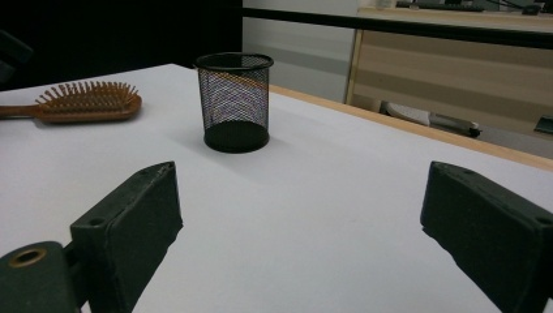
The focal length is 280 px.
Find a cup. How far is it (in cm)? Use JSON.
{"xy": [232, 72], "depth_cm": 28.6}
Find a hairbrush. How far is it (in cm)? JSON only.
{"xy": [84, 101], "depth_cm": 39.6}
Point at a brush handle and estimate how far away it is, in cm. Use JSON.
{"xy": [29, 110], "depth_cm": 38.6}
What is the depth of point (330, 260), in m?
0.202
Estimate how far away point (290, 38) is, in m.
1.586
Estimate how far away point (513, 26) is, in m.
1.012
